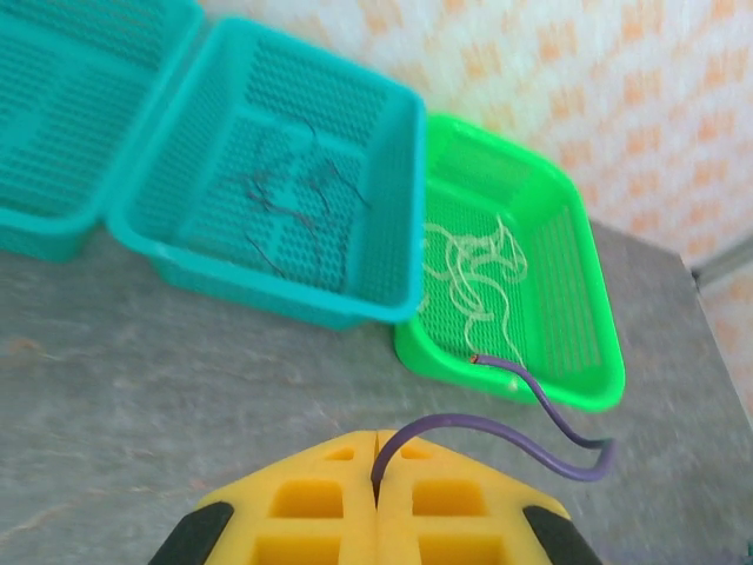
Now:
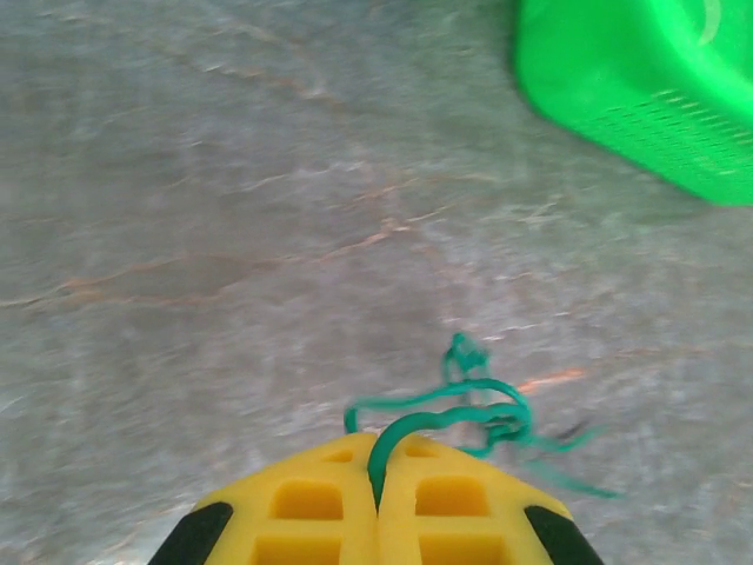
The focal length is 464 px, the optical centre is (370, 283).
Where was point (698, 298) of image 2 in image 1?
[530, 462]
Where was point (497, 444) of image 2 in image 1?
hidden
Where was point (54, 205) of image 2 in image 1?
[188, 447]
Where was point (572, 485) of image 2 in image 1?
out of view
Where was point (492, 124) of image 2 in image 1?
[386, 380]
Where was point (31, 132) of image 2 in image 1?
[180, 417]
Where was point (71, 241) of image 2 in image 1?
[194, 463]
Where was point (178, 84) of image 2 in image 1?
[237, 387]
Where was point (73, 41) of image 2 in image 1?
[196, 376]
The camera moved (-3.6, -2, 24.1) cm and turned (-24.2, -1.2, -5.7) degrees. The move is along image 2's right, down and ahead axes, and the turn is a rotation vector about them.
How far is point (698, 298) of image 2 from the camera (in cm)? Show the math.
Same point in image 1: (530, 462)
Lens distortion: small
Without the rotation = (530, 462) rotated by (24.2, 1.2, 5.7) degrees = (521, 273)
Parallax in x = 521 - 698 = -177 px
Pixels from centre = 521 - 370 = 151 px
Depth = (focal length * move right - pixels from centre * move ahead) / parallax = (464 * (-3.6) - 151 * 24.1) / (-177) = (-1670.4 - 3639.1) / (-177) = -5309.5 / (-177) = 30.0 cm
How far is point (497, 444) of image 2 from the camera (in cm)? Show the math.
Same point in image 1: hidden, so can't triangulate
Depth: about 22.2 cm
